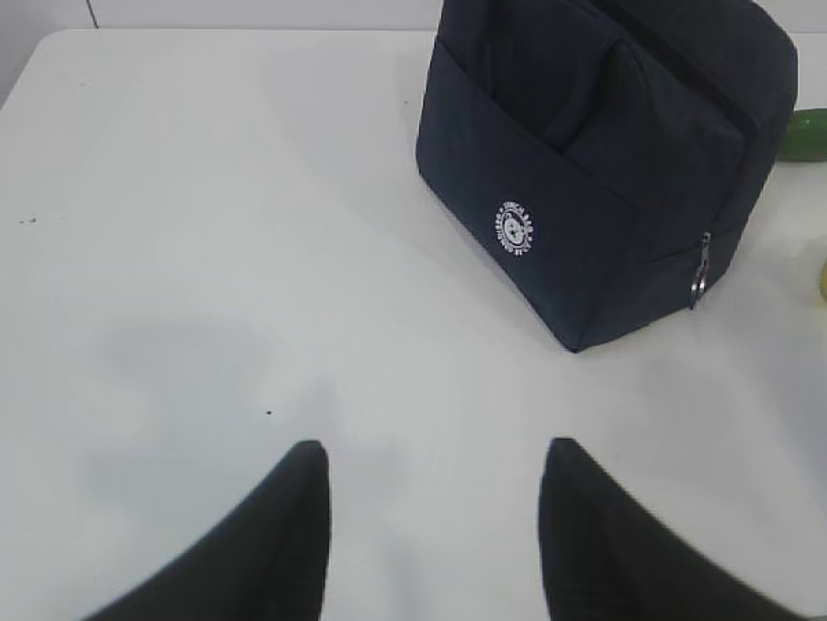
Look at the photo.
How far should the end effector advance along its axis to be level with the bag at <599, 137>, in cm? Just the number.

26.9

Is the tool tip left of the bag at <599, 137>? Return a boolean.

true

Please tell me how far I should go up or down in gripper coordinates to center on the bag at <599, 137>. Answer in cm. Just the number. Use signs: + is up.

3.1

